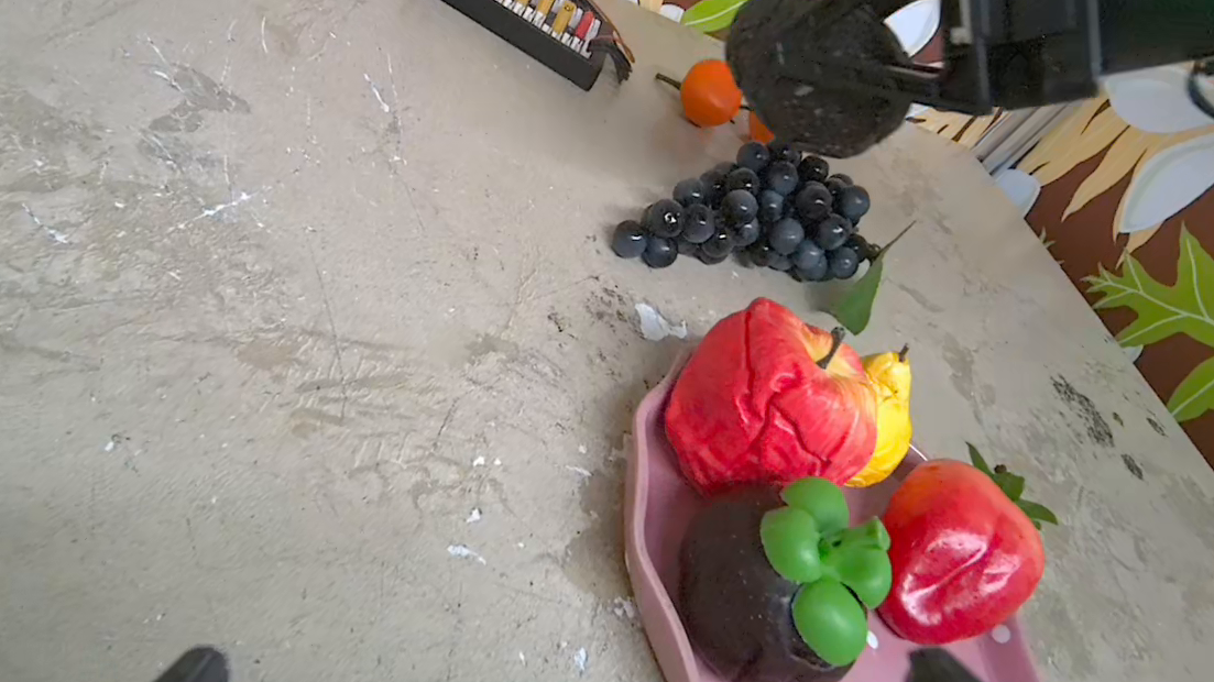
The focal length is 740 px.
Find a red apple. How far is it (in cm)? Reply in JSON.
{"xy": [773, 417], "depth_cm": 25.6}
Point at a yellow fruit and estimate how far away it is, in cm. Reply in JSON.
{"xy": [897, 427], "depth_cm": 31.1}
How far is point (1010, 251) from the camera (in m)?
0.681
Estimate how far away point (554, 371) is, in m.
0.309
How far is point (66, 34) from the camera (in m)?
0.292
